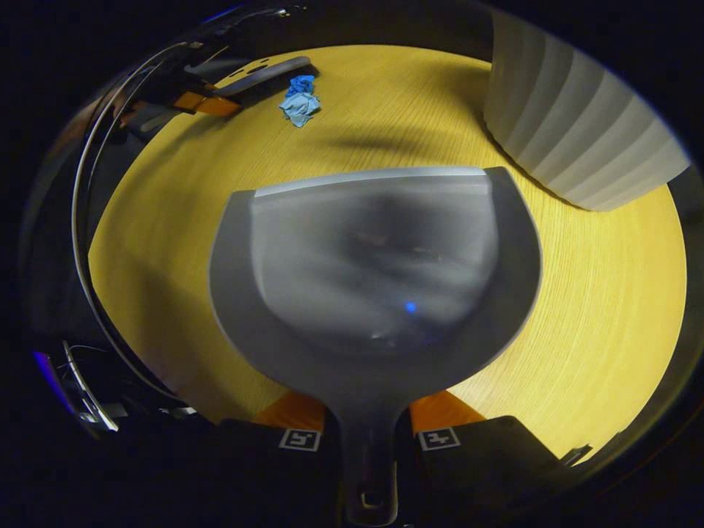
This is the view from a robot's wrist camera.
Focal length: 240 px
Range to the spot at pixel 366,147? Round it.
0.19 m
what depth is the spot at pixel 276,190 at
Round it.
0.16 m
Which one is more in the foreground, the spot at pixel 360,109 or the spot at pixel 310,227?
the spot at pixel 310,227
